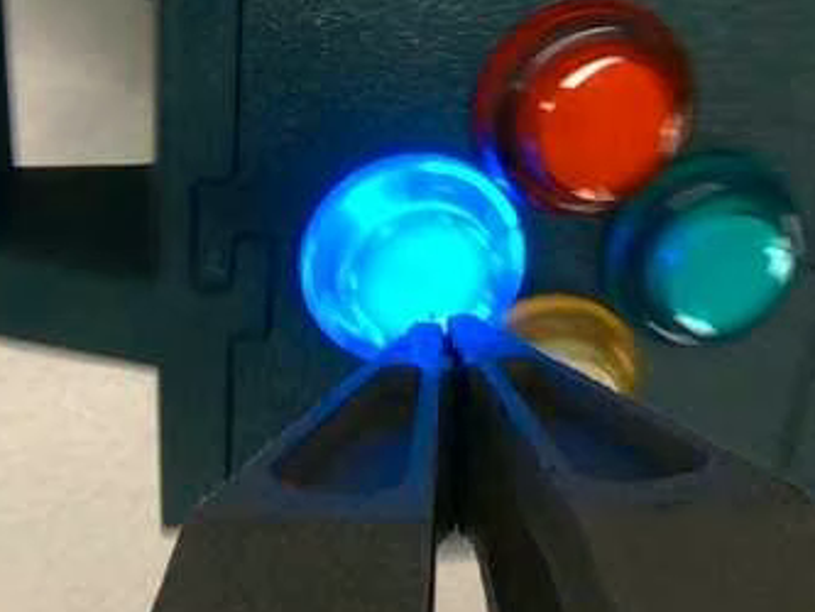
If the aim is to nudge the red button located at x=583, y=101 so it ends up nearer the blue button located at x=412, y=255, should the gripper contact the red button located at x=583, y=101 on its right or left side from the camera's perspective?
Right
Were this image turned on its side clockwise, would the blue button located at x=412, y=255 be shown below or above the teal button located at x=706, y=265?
Above
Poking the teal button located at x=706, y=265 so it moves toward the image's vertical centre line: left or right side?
Right
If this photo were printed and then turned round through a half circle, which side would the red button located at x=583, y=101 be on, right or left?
Left
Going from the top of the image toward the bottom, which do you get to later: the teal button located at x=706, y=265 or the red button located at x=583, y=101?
The teal button
